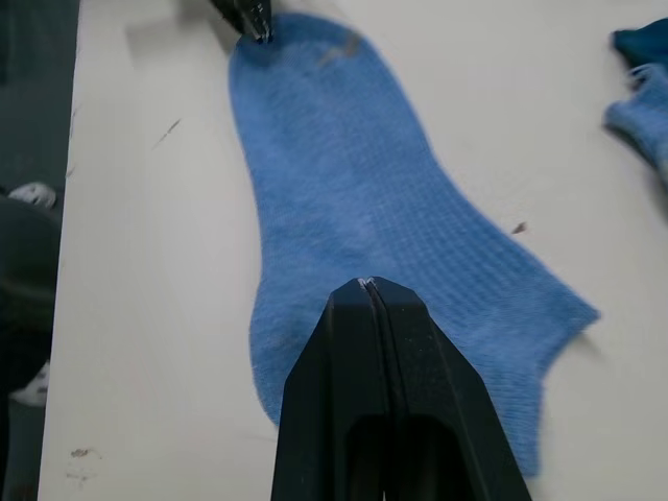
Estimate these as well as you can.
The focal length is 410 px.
Distance of the spot at pixel (x=428, y=222) from the lens?

146 mm

Quick one: depth of the spot at pixel (x=228, y=302)?

130 mm

Range to the spot at pixel (x=342, y=342)?

68 mm

What's the extra depth of the spot at pixel (x=661, y=87) beyond the spot at pixel (x=99, y=305)?

61 mm

